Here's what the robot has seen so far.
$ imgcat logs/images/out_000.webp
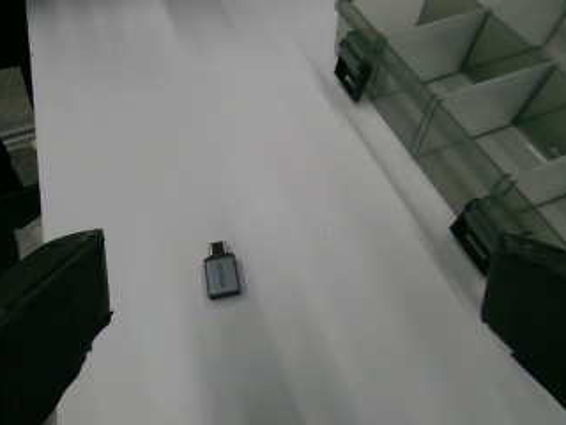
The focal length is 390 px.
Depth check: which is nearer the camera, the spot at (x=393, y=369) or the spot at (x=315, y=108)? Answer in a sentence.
The closer one is the spot at (x=393, y=369).
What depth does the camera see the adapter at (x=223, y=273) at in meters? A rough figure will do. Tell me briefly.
Somewhere near 0.17 m.
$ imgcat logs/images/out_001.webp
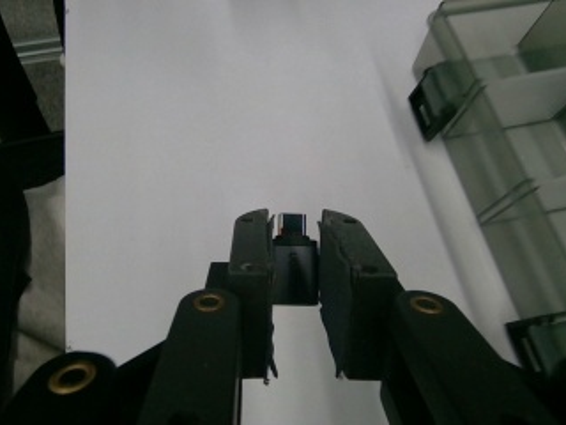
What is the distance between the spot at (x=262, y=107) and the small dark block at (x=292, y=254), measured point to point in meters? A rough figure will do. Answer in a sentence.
That's roughly 0.14 m.
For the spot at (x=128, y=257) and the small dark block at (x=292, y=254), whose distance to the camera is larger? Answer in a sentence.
My answer is the spot at (x=128, y=257).
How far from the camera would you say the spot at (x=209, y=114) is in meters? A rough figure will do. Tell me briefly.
Looks like 0.21 m.
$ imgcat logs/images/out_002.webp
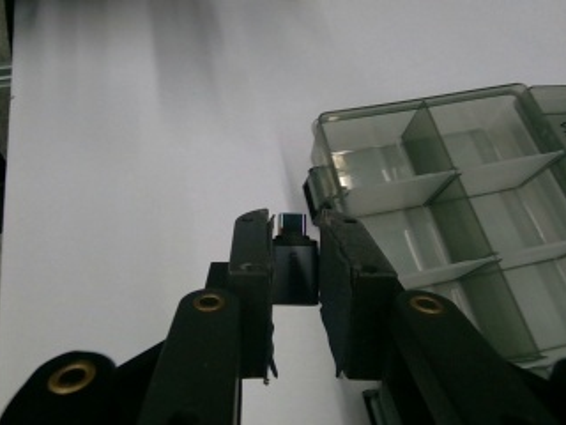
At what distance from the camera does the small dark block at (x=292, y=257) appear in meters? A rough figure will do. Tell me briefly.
Roughly 0.09 m.
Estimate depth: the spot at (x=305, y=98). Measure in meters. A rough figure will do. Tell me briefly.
About 0.28 m from the camera.
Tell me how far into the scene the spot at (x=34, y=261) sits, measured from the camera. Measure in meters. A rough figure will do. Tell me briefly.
Approximately 0.21 m.
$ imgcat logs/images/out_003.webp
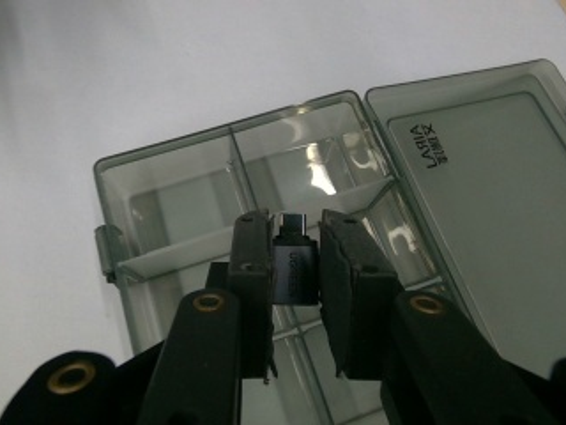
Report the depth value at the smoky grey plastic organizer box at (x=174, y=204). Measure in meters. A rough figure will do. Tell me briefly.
0.21 m.
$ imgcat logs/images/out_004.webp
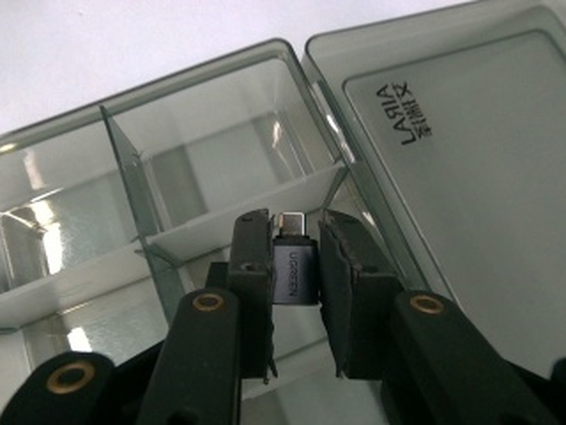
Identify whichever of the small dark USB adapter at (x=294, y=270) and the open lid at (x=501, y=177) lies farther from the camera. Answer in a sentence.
The open lid is farther.
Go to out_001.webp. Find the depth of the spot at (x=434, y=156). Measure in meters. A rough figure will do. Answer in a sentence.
It's roughly 0.20 m from the lens.
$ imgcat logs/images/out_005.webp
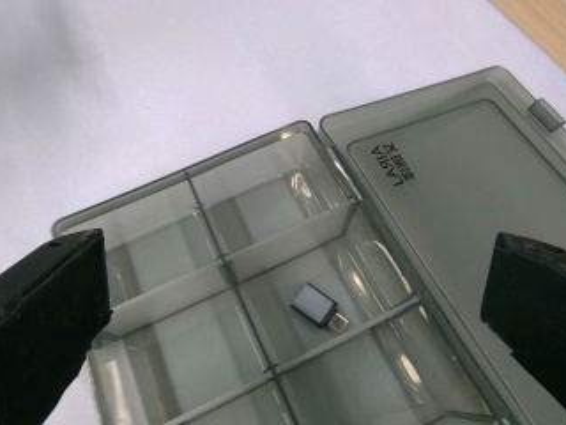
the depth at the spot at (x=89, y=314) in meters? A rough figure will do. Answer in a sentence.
The camera is 0.08 m from the spot at (x=89, y=314).
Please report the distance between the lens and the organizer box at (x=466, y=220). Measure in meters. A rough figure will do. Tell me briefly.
Depth: 0.21 m.
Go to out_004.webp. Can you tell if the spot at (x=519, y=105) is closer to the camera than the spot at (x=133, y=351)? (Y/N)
N.
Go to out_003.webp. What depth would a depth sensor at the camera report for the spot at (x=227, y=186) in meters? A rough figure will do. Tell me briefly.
Roughly 0.21 m.
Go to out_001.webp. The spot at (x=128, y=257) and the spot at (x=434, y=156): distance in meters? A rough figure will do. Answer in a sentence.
That's roughly 0.16 m.
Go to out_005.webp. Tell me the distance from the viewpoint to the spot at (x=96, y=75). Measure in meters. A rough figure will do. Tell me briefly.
Around 0.26 m.
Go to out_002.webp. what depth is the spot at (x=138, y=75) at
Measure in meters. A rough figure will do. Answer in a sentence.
I'd say 0.27 m.
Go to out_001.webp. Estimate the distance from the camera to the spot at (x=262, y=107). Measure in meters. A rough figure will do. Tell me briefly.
Around 0.21 m.
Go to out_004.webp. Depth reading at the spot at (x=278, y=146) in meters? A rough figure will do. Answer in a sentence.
I'd estimate 0.16 m.
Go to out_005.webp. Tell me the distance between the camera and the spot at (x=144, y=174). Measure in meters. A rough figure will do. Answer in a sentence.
That's 0.22 m.
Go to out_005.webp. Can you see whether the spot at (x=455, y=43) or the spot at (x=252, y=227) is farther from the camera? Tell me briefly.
Farther: the spot at (x=455, y=43)
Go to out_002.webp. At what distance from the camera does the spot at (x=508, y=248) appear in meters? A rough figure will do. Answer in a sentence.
I'd say 0.24 m.
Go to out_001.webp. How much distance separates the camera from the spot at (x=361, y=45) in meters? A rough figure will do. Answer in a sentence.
The camera is 0.23 m from the spot at (x=361, y=45).
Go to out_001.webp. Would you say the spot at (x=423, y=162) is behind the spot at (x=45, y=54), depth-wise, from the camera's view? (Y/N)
N.
